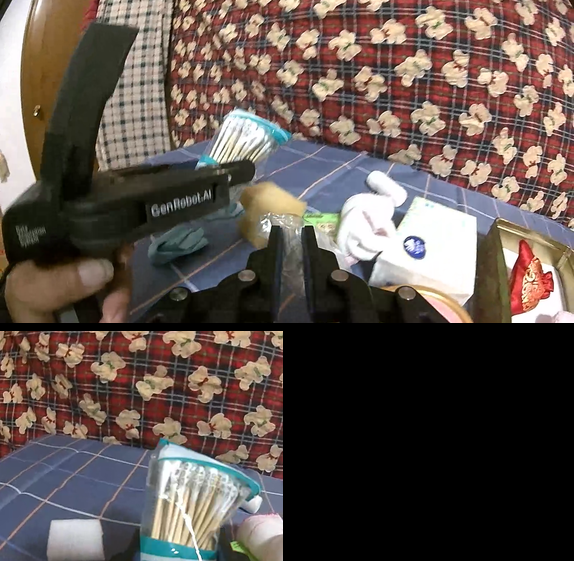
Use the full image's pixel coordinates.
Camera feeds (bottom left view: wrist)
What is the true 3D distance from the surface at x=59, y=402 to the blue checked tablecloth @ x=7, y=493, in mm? 310
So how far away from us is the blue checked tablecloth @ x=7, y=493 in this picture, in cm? 28.8
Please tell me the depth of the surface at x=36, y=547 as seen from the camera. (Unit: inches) 8.0
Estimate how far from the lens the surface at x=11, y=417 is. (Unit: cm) 58.5
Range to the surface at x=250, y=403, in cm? 41.5
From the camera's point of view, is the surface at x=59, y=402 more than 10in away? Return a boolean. True
